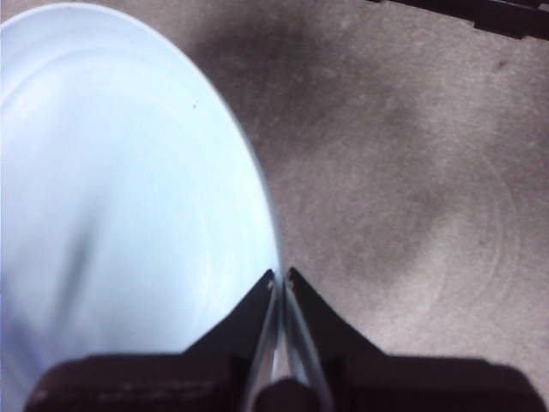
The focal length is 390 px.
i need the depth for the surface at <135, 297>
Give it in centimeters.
18.2 cm
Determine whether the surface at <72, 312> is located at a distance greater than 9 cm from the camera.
yes
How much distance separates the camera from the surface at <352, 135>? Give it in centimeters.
22.1 cm
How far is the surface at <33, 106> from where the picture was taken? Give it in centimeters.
18.6 cm
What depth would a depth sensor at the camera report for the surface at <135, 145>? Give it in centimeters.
17.4 cm
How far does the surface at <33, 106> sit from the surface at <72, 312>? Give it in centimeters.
10.3 cm
